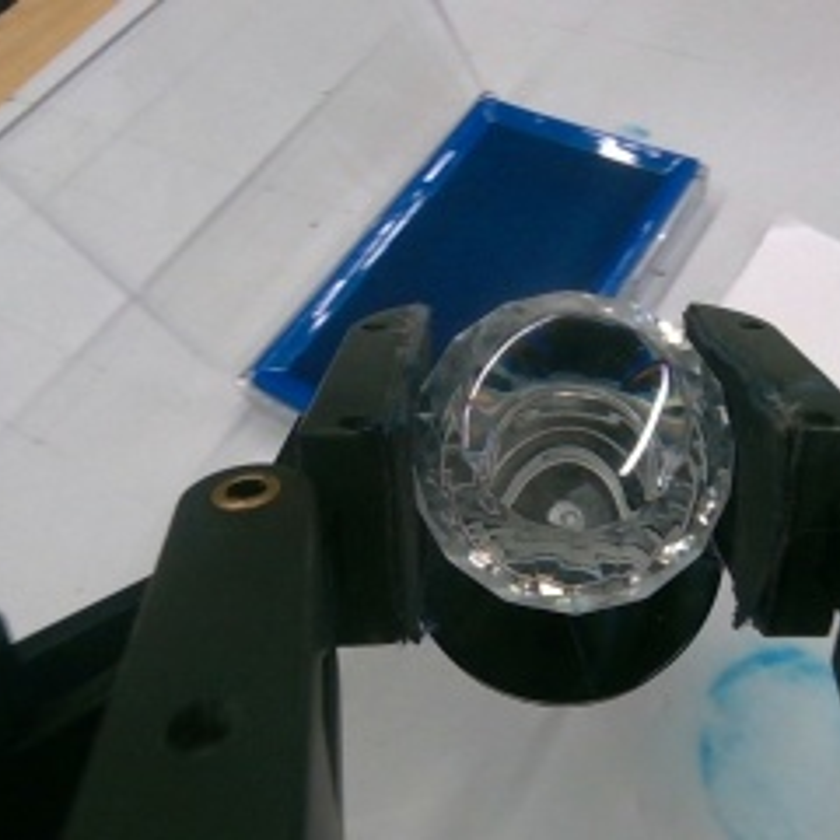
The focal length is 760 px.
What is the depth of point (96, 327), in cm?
26.2
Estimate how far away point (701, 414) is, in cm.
9.4
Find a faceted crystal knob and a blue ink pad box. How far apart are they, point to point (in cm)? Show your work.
Faceted crystal knob: pixel (572, 421), depth ~ 9.9 cm
Blue ink pad box: pixel (547, 204), depth ~ 24.2 cm
Difference across the image ~ 6.9 cm
Depth difference = 24.2 - 9.9 = 14.3 cm
Total distance = sqrt(difference across the image**2 + depth difference**2) = sqrt(6.9**2 + 14.3**2) = 15.9 cm
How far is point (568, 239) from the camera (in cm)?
23.4
